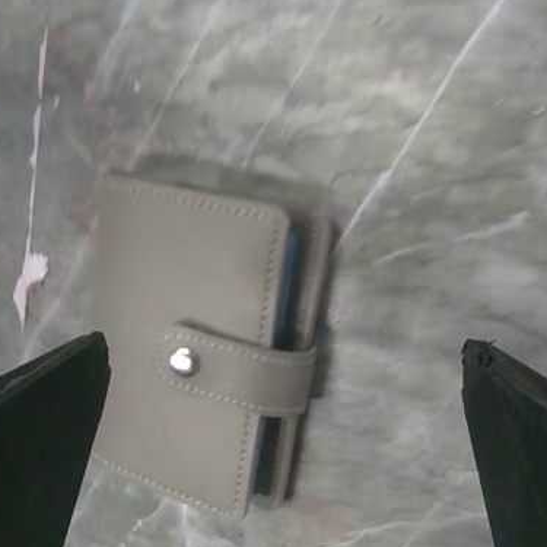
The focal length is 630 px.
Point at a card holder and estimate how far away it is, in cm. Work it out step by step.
Location: (200, 282)
Edges: (178, 499), (217, 192)
Size in pixels = √((217 - 178)² + (499 - 192)²) = 309 px
Physical size ≈ 10.4 cm
Distance from the camera = focal length · physical size / size in pixels = 630 · 10.4 / 309 = 21.2 cm
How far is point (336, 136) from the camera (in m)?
0.19
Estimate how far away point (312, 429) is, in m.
0.21
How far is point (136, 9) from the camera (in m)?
0.21
